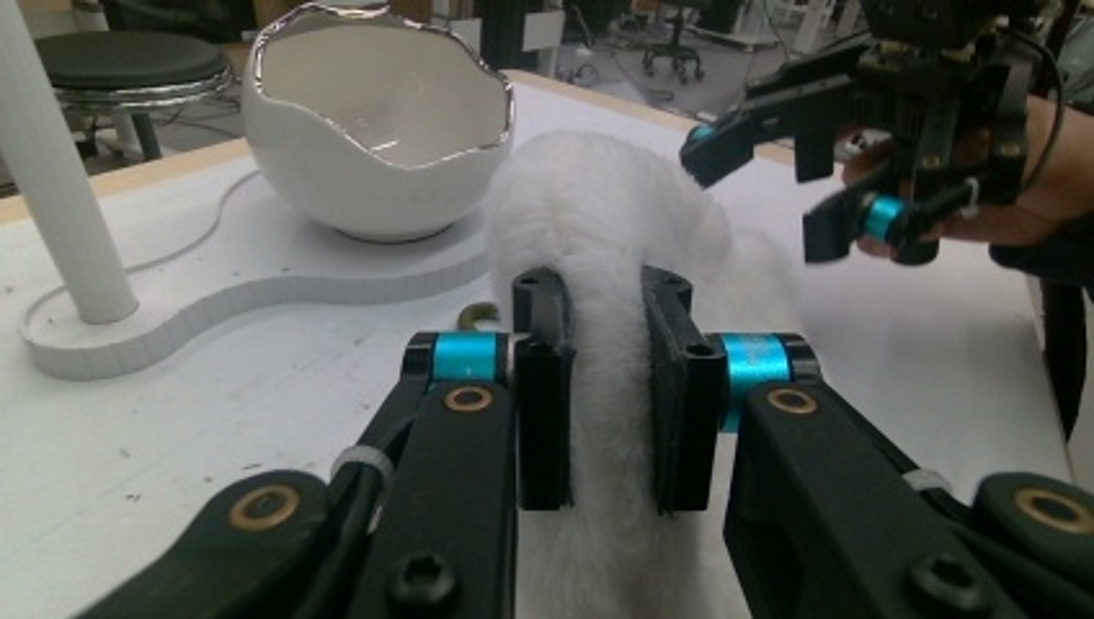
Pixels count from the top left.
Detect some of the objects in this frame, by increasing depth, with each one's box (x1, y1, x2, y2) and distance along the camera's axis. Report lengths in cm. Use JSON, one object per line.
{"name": "white stand", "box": [0, 3, 137, 325], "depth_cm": 19.2}
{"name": "white stand", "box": [21, 157, 488, 379], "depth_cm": 28.5}
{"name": "white ceramic bowl", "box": [243, 3, 513, 242], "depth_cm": 33.6}
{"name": "black round stool", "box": [36, 31, 232, 160], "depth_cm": 86.9}
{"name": "office chair", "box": [642, 0, 710, 83], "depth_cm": 371.2}

